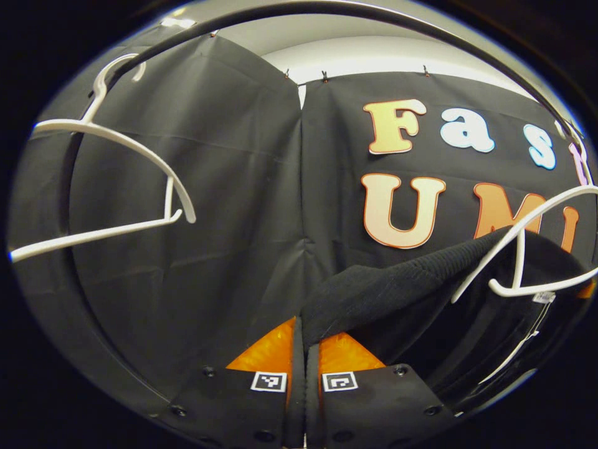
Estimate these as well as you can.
At what distance from the camera does the surface at 222,244 appear? Answer in inches. 23.6 in
Looking at this photo, is the surface at 354,253 or the surface at 304,167 farther from where the picture was taken? The surface at 304,167
Judge whether the surface at 154,277 lies more than 8.1 in away from the camera. Yes or no? Yes
The surface at 197,149 — depth? Answer in inches. 19.6 in
I want to know how far the surface at 265,272 is from the camera. Answer in inches. 29.9 in
From where this photo was taken, how far away is the surface at 374,100? Answer in inches. 28.6 in
Checking: how far is the surface at 197,149 from the surface at 154,277? Answer in inches. 16.7 in
